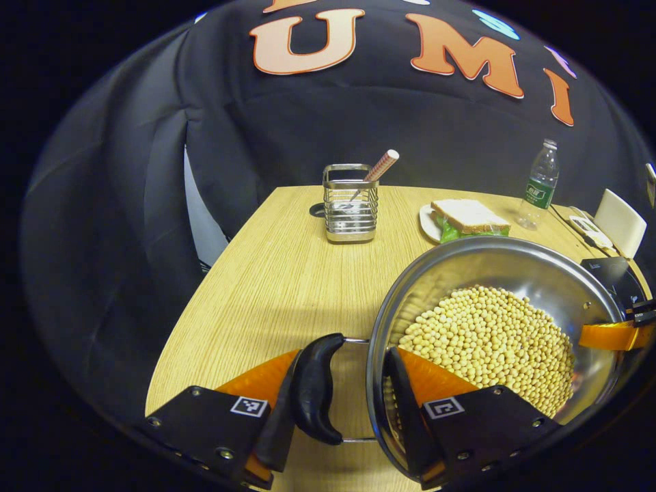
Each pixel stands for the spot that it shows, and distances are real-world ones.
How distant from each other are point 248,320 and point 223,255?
0.138m

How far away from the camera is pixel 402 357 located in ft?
0.364

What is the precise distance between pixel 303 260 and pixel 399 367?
7.79 inches

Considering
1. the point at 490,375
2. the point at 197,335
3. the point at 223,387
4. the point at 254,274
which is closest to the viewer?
the point at 223,387

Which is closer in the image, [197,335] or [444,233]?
[197,335]

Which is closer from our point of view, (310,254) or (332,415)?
(332,415)

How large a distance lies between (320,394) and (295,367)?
0.082 feet

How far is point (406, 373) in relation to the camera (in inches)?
3.63

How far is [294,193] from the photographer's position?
47.9cm

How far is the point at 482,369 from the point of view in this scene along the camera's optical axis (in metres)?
0.117

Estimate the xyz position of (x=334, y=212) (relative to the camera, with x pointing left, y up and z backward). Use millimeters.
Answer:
(-8, 49, -283)

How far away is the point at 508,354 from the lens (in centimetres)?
11.9

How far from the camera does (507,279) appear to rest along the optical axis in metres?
0.173

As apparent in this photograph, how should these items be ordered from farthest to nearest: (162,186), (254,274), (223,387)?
(162,186) → (254,274) → (223,387)

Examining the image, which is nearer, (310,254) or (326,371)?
(326,371)

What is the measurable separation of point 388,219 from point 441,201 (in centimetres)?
9.8

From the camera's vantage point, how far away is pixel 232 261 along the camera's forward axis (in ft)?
0.923

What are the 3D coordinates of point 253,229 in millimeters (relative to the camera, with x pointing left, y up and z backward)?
(126, 31, -350)

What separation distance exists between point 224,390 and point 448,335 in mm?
171

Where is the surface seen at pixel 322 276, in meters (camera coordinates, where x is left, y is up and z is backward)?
(0.007, -0.040, -0.249)

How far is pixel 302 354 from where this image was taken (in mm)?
115

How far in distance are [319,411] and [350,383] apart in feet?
0.273

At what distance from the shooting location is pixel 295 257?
0.283m
